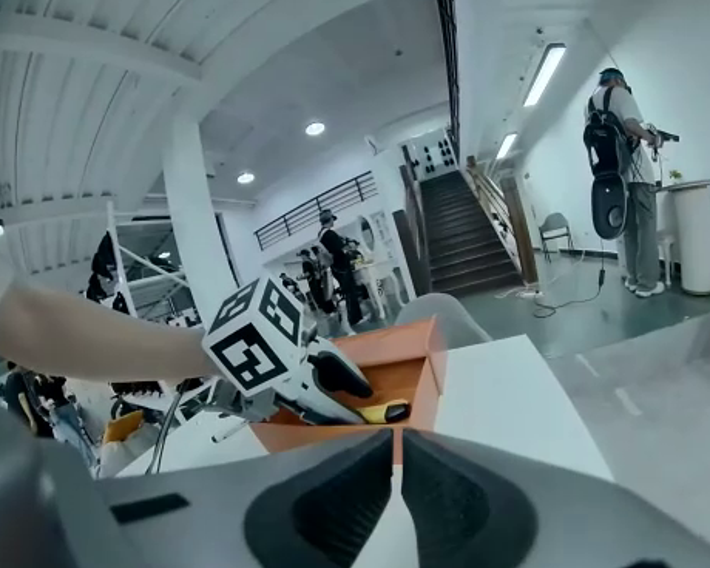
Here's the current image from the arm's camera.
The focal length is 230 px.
1. Who's farther from the camera here, the box at pixel (x=419, y=351) or the spot at (x=567, y=189)? Answer in a sentence.
The farther one is the spot at (x=567, y=189).
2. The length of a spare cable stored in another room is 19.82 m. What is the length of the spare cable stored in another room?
The spare cable is 19.82 m long.
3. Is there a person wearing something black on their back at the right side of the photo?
Yes, a person at the right is wearing a black pack on their back.
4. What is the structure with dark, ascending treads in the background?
A staircase.
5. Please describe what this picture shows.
A gripper bearing a white cube with black square markers reaches into an orange box on a white table, in a large room with a staircase and several people in the background.
6. how about the spot at (x=508, y=145), is it farther than 7 feet from the camera
Answer yes or no.
yes
